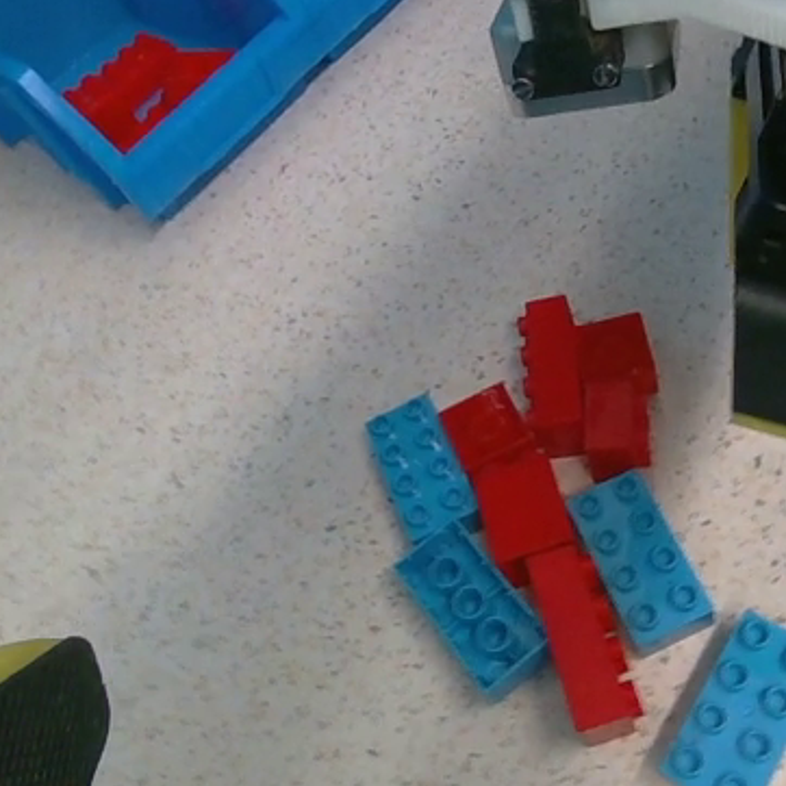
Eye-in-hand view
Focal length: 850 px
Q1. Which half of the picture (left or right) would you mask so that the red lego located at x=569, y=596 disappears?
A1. Right.

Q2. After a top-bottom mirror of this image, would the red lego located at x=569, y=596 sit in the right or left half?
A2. Right.

